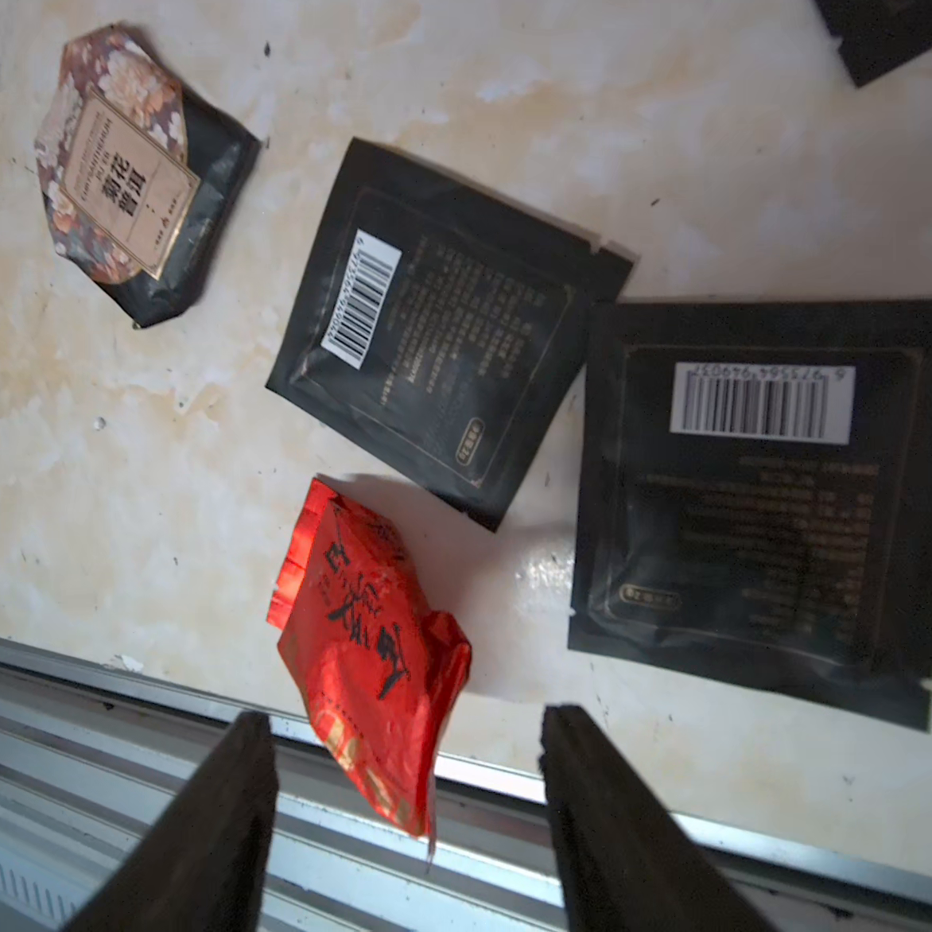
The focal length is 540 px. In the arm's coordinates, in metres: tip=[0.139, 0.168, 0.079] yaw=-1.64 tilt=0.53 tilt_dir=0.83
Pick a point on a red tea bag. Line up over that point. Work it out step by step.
Red tea bag: at (370, 638)
Going straight down, the gripper lands at: (464, 660)
Offset right in the image: about -0.027 m
Offset up in the image: about -0.003 m
Image right, in the arm's axes = (cos(yaw), sin(yaw)) = (cos(-1.64), sin(-1.64)) = (-0.069, -0.998)
Image up, in the arm's axes = (-sin(yaw), cos(yaw)) = (0.998, -0.069)
Move = offset right * image right + offset up * image up = -0.027 * (-0.069, -0.998) + (-0.003) * (0.998, -0.069) = (-0.001, 0.027) m
Target = tip + move = (0.139, 0.168) + (-0.001, 0.027) = (0.138, 0.195) m
Distance to move = sqrt((-0.001)^2 + 0.027^2) = 0.027 m
Lined up already (within 0.02 m)? 0.027 >= 0.02, so no
